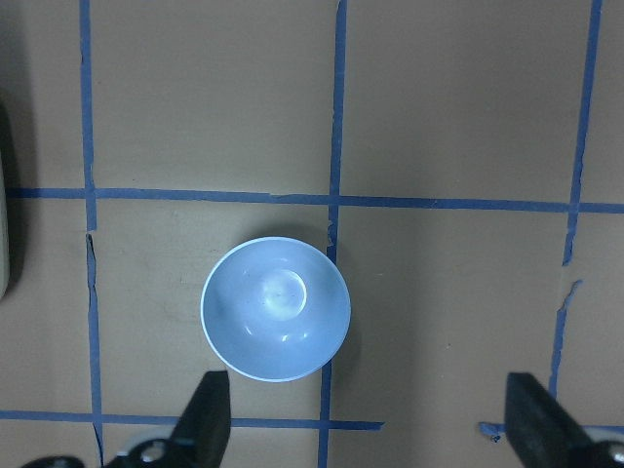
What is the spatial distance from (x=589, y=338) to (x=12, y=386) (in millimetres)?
609

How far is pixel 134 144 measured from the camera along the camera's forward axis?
44.1 centimetres

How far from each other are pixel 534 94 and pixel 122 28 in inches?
15.66

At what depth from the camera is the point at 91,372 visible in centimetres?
47.5

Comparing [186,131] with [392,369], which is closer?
[186,131]

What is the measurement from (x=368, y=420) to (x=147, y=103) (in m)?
0.394

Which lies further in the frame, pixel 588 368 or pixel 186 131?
pixel 588 368

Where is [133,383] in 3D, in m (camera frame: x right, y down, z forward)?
(-0.192, 0.156, 0.478)

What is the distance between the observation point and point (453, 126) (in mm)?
439

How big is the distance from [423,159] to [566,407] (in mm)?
307

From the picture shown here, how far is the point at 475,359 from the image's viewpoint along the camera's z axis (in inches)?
18.62

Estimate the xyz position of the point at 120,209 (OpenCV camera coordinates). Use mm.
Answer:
(-193, -27, 450)

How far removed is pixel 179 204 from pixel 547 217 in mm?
367

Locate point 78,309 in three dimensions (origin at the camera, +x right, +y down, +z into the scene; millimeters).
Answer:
(-243, 76, 465)

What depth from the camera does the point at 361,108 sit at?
17.19 inches

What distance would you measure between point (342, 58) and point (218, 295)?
25.4 centimetres

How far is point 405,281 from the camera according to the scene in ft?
1.516

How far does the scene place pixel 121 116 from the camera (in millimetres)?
437

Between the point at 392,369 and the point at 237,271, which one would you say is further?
the point at 392,369

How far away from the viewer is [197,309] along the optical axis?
1.537ft

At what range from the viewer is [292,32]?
0.427 meters
